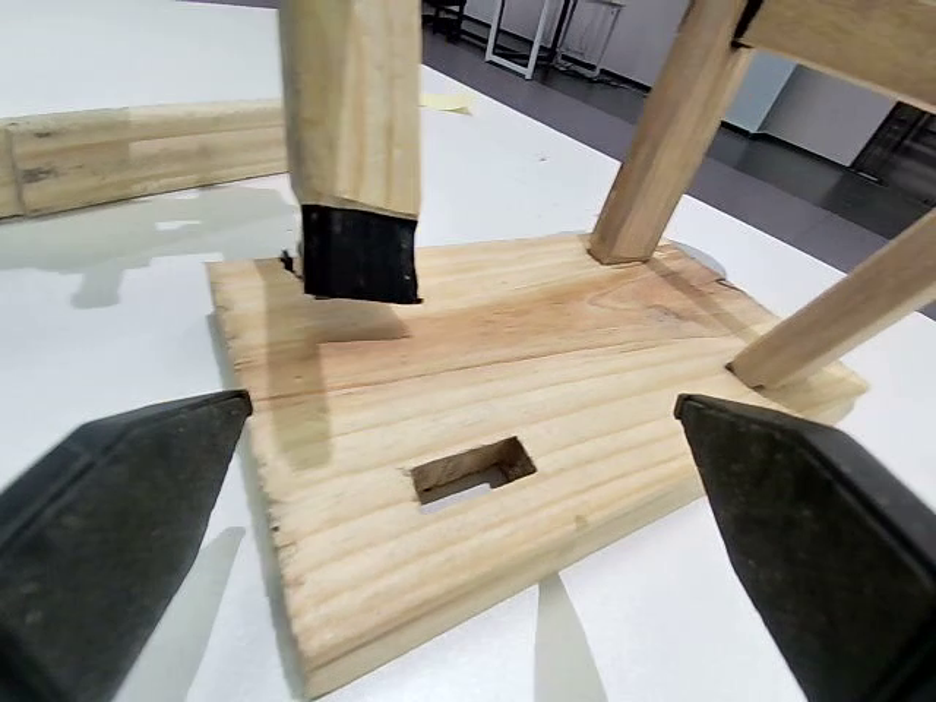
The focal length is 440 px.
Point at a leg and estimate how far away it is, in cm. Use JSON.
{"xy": [704, 72], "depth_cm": 18.7}
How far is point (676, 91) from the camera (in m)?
0.194
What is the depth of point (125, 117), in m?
0.202
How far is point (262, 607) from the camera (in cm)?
10.8
